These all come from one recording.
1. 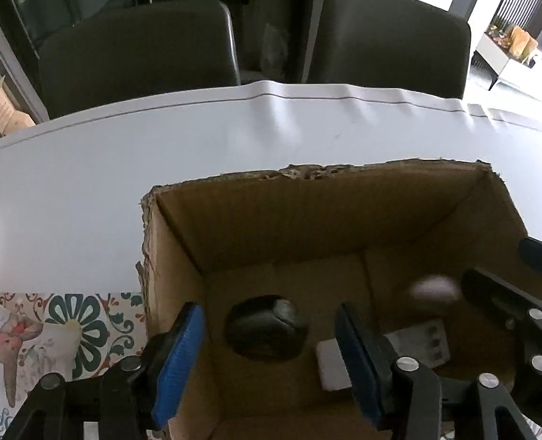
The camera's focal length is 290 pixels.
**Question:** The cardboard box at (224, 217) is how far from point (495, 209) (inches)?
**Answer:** 7.6 in

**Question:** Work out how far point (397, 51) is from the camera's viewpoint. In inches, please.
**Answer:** 20.2 in

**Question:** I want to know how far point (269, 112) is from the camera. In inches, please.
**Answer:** 14.8 in

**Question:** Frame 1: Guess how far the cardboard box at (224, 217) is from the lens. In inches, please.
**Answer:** 6.8 in

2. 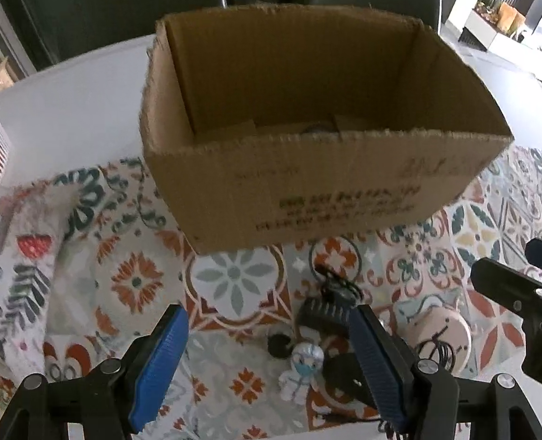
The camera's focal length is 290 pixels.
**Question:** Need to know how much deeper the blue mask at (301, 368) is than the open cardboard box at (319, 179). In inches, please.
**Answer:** 1.6 in

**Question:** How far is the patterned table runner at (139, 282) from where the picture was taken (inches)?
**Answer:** 9.6 in

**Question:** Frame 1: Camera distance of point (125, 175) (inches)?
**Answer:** 12.8 in

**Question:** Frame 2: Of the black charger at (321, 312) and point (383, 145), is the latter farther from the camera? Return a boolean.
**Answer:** false

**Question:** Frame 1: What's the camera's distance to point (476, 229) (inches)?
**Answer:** 7.5 in

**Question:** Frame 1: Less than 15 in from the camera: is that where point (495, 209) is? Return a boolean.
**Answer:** true

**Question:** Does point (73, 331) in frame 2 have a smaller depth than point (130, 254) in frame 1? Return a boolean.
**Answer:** true

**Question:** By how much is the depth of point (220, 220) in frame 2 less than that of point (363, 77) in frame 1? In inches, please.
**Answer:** 14.5 in

